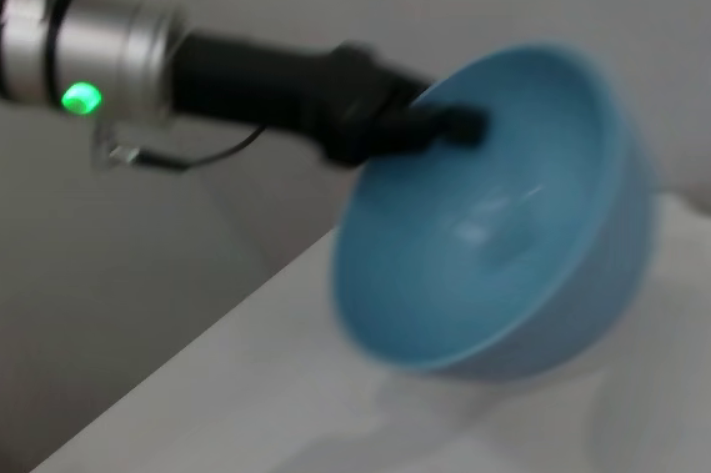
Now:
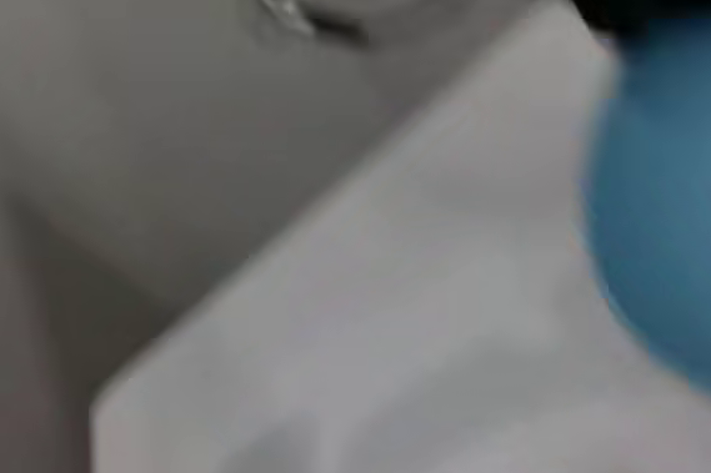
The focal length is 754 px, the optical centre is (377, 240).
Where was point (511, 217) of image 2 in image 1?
[350, 364]
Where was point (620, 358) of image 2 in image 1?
[422, 466]
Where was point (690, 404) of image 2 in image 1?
out of view
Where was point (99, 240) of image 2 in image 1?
out of view
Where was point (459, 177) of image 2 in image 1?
[312, 334]
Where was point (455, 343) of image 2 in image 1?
[300, 469]
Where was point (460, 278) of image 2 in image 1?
[308, 416]
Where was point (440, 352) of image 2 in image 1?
out of view
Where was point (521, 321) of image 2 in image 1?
[353, 445]
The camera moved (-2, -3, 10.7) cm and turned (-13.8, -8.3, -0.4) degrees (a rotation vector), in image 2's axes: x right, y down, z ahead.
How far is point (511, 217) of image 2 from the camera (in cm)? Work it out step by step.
Same point in image 1: (350, 364)
Lens distortion: small
Without the rotation = (350, 364) rotated by (13.8, 8.3, 0.4) degrees = (460, 181)
Parallax in x = 460 - 511 = -51 px
Pixels from centre = 460 - 377 = 83 px
Depth = (focal length · move right - pixels from centre · move ahead) / parallax = (754 · (-2) - 83 · 10.7) / (-51) = (-1508 - 888.1) / (-51) = -2396.1 / (-51) = 47.0 cm
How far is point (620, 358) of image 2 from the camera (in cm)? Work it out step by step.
Same point in image 1: (422, 466)
Lens distortion: small
Without the rotation = (422, 466) rotated by (13.8, 8.3, 0.4) degrees = (529, 281)
Parallax in x = 529 - 620 = -91 px
Pixels from centre = 529 - 377 = 152 px
Depth = (focal length · move right - pixels from centre · move ahead) / parallax = (754 · (-2) - 152 · 10.7) / (-91) = (-1508 - 1626.4) / (-91) = -3134.4 / (-91) = 34.4 cm
